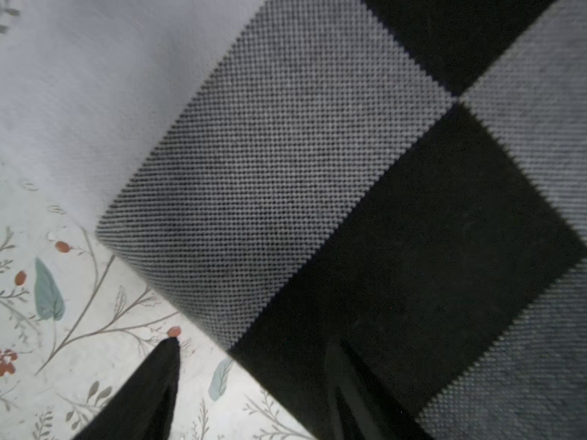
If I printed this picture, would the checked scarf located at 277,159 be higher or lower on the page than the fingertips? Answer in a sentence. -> In the picture, the checked scarf located at 277,159 appears higher than the fingertips.
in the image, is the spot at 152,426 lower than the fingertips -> Yes.
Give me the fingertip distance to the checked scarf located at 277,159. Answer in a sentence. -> The distance from the fingertips to the checked scarf located at 277,159 is 7.0 centimetres.
